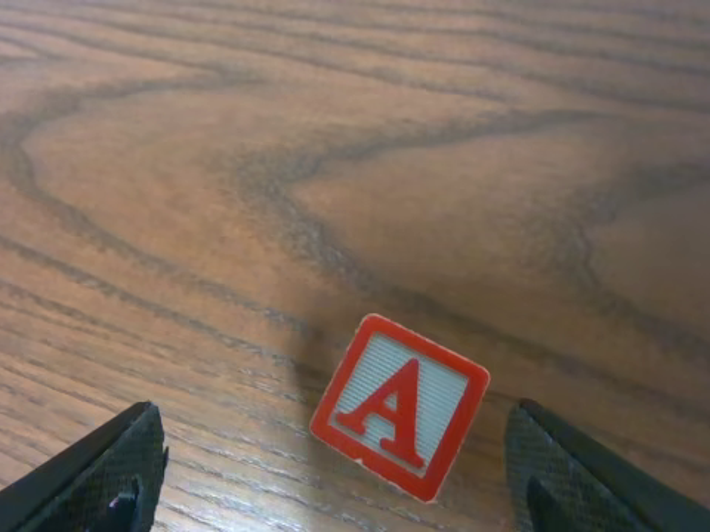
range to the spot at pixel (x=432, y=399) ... 0.097 m.
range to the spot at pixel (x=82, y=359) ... 0.148 m.
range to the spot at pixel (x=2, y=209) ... 0.170 m.
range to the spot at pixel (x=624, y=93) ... 0.147 m.
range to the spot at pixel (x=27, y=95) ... 0.184 m.
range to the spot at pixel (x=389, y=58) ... 0.163 m.
